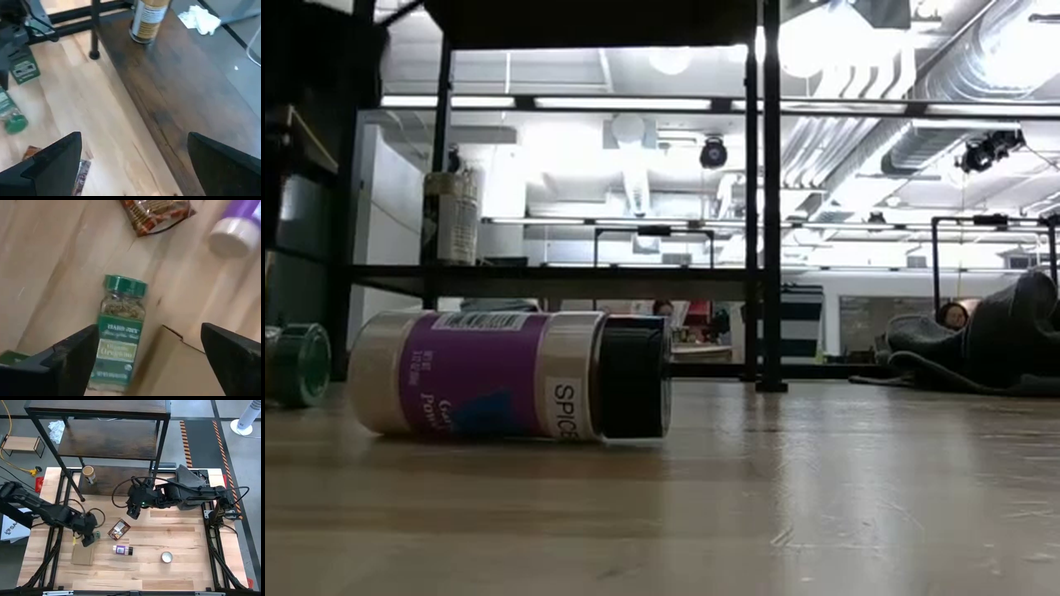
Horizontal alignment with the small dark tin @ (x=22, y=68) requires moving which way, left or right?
Left.
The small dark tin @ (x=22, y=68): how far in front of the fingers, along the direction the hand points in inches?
12.7 in or so.
